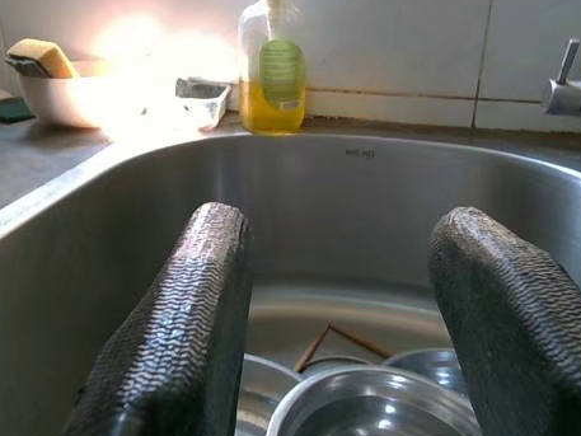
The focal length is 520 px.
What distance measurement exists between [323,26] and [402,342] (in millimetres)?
346

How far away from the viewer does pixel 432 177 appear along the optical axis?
52.5 cm

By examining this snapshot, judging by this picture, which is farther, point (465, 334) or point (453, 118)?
point (453, 118)

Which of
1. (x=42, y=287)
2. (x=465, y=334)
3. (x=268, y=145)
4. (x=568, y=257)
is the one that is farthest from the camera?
(x=268, y=145)

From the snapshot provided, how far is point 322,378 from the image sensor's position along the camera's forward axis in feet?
1.185

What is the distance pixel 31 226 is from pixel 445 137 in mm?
395

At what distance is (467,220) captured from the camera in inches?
3.67

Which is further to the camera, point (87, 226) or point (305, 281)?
point (305, 281)

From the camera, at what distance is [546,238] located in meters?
0.471

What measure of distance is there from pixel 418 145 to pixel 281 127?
0.470 feet

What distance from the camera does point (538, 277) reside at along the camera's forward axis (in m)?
0.072

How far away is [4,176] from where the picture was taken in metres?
0.414

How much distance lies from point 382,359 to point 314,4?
14.91 inches

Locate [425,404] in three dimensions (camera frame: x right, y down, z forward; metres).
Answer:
(0.093, 0.128, 0.364)

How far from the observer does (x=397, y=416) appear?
0.366 metres

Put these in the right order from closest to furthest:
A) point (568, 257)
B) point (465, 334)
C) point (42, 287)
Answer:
point (465, 334), point (42, 287), point (568, 257)

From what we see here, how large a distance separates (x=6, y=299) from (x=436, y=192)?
0.392 metres

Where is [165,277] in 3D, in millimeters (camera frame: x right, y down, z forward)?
(-17, 8, 72)

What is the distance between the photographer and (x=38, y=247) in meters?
0.353

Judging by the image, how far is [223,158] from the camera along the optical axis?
0.531 meters

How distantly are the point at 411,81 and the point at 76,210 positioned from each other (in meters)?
0.366

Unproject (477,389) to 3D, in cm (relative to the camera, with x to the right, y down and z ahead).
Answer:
(3.0, 2.7, 8.3)

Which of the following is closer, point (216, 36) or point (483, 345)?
point (483, 345)
